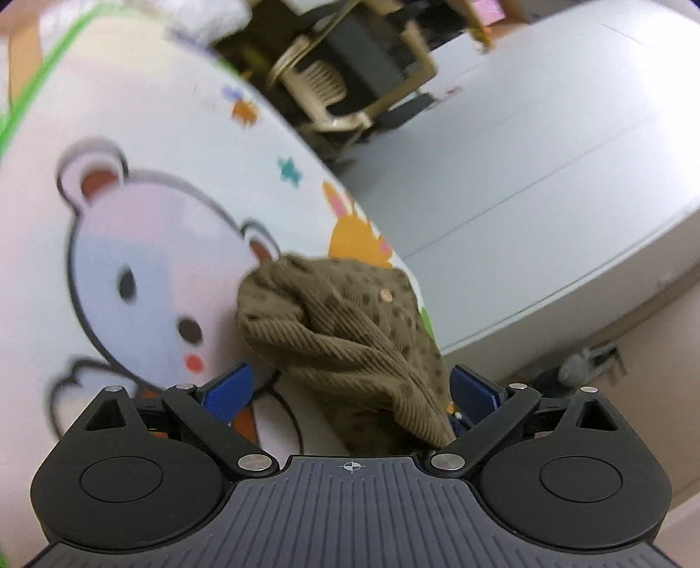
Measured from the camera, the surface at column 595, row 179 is 76.1 cm away.
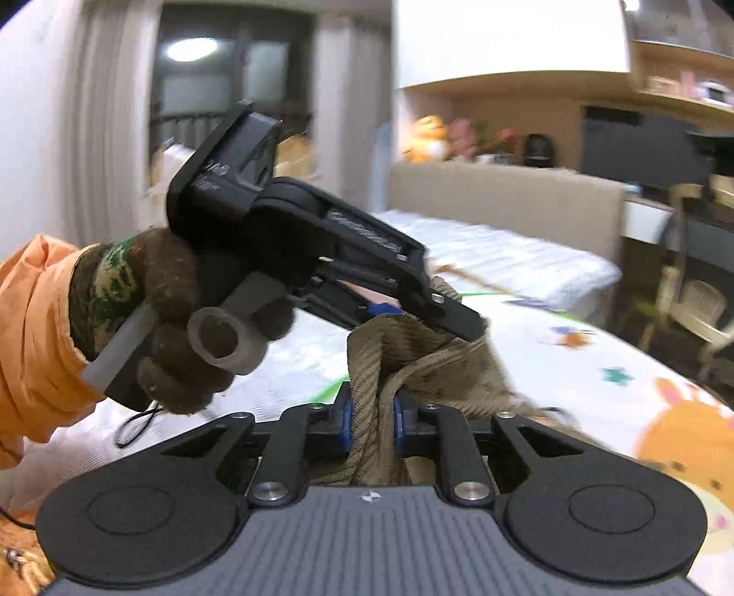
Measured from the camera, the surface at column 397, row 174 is 197.2 cm away.
